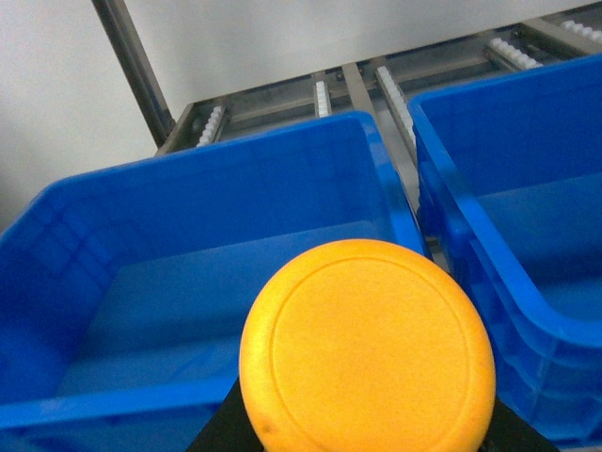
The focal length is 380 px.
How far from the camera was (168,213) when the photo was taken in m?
0.515

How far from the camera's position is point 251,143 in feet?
1.476

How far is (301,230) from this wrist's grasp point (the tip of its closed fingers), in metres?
0.436

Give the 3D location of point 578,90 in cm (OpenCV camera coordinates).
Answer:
(30.0, -16.1, 41.4)

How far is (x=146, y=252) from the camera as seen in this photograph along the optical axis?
562 mm

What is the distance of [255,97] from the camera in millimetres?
1082

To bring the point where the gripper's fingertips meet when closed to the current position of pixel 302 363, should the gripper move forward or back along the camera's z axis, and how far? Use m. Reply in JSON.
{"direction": "back", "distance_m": 0.037}

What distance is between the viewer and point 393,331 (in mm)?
63

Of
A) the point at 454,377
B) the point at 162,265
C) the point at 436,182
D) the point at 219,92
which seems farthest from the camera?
the point at 219,92

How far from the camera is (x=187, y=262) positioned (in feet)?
1.807

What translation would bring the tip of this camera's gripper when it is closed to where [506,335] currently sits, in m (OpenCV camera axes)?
(0.127, 0.046, 0.156)

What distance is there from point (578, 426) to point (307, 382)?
0.293 metres

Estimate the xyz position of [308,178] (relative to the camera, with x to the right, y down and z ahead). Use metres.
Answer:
(0.000, -0.072, 0.480)

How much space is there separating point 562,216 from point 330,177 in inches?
11.32

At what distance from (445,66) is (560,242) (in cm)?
77.2

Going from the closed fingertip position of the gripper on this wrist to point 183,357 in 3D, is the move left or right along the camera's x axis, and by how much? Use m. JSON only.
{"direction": "left", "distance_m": 0.155}

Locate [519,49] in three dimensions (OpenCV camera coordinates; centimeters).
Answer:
(55.1, -48.6, 97.0)

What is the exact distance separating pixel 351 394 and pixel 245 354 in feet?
0.068

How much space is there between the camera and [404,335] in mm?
62

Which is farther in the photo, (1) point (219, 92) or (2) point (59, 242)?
(1) point (219, 92)

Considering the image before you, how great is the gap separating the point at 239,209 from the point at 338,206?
0.439 feet

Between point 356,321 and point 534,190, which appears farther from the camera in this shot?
point 534,190

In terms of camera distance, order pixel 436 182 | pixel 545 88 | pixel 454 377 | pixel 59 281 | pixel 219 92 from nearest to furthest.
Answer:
pixel 454 377 < pixel 436 182 < pixel 545 88 < pixel 59 281 < pixel 219 92

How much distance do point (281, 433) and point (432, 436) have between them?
0.080 feet

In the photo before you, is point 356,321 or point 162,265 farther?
point 162,265

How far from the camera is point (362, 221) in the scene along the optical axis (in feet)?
1.707

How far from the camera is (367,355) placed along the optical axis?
0.064 m
